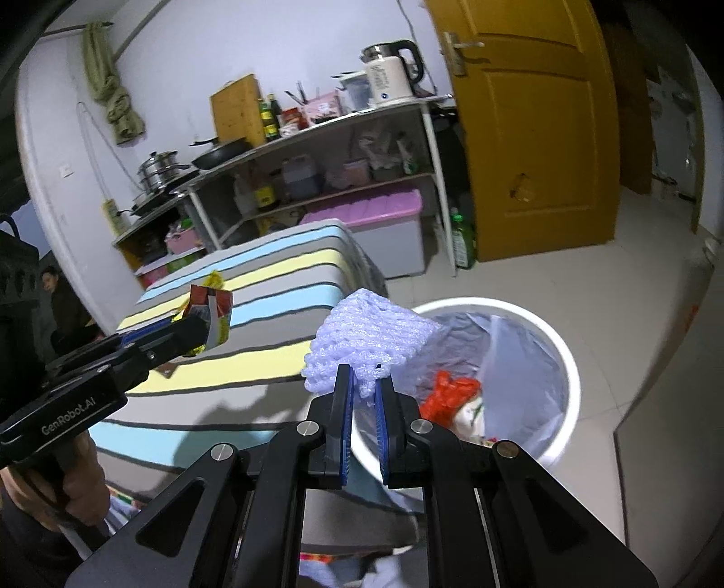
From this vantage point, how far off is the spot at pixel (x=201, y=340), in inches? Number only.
5.5

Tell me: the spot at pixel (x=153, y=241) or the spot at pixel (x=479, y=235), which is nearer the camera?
spot at pixel (x=479, y=235)

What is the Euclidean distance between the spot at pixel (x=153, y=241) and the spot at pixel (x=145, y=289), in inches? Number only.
12.8

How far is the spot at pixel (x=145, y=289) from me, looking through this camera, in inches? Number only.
53.7

